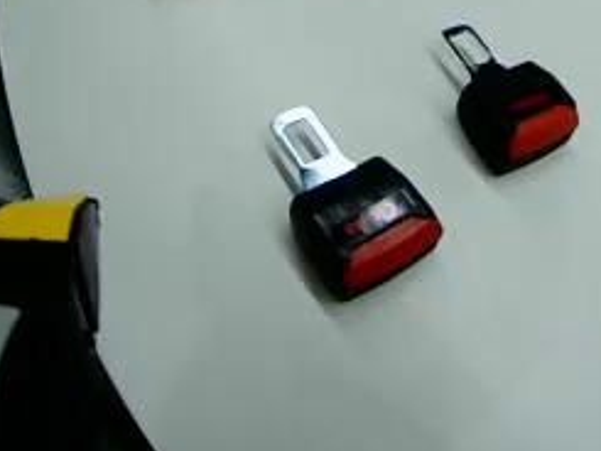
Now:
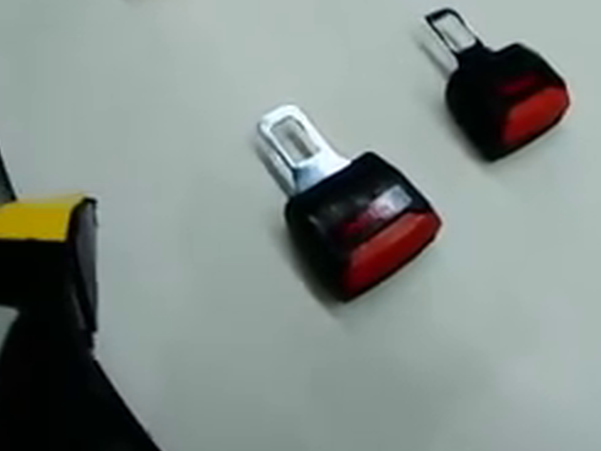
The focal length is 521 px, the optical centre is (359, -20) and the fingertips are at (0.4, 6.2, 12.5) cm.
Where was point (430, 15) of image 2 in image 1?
[447, 31]
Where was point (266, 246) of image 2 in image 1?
[269, 244]
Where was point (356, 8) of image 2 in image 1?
[376, 20]
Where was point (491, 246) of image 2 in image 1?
[495, 257]
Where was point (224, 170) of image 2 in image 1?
[233, 168]
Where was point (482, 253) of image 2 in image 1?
[484, 263]
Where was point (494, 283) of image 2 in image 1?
[496, 293]
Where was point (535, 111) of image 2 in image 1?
[544, 128]
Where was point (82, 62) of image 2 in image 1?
[101, 60]
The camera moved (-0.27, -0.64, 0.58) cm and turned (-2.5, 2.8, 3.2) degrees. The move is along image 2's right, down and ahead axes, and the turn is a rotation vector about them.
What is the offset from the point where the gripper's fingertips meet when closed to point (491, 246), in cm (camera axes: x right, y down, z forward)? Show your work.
Same point in image 1: (495, 257)
Lens distortion: too large to triangulate
Depth ≈ 19.9 cm
Right of the camera ≈ 5.7 cm
Down from the camera ≈ 11.5 cm
Offset = (right, down, depth) - fingertips = (5.7, 11.5, 19.9) - (0.4, 6.2, 12.5) = (5.3, 5.3, 7.4) cm
Between the fingers? no
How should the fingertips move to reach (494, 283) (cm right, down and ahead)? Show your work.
Same point in image 1: (496, 293)
Lens distortion: too large to triangulate
Depth ≈ 18.7 cm
Right of the camera ≈ 5.6 cm
Down from the camera ≈ 12.7 cm
Offset = (right, down, depth) - fingertips = (5.6, 12.7, 18.7) - (0.4, 6.2, 12.5) = (5.2, 6.5, 6.2) cm
Between the fingers? no
